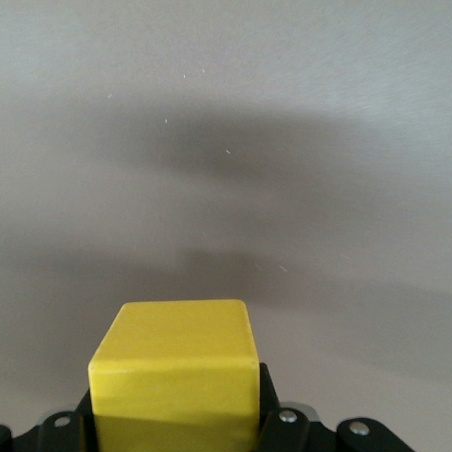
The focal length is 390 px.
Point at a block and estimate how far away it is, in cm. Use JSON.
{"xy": [173, 369], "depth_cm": 11.2}
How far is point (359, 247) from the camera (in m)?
0.239
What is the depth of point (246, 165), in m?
0.241
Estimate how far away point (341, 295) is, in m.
0.250
